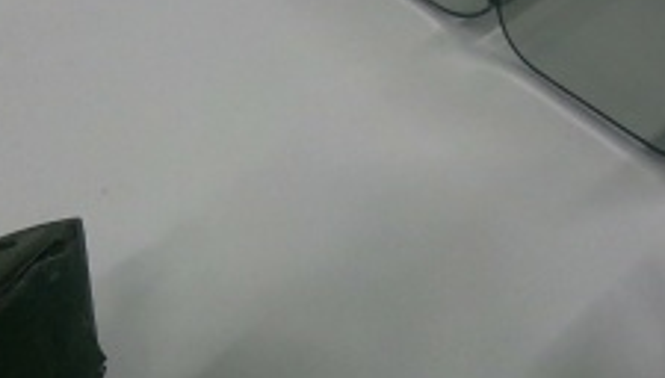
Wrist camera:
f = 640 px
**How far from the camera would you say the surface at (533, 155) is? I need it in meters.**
~0.137m

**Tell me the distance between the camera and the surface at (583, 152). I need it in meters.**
~0.137m

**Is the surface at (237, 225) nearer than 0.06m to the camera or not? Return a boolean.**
False

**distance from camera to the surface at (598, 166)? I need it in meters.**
~0.134m

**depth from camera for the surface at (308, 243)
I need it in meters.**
~0.125m

